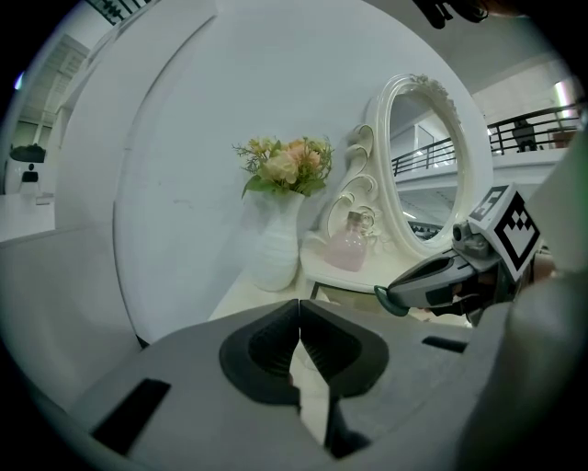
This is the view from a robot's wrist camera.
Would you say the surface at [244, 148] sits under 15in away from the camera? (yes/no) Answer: Yes
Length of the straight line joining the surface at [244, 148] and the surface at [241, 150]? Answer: Approximately 0.4in.
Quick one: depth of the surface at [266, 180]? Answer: About 9.2in from the camera.
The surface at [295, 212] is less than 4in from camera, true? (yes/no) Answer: No
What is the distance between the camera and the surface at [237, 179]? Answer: 12.1in from the camera.
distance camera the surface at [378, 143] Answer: It's 10.4in away.
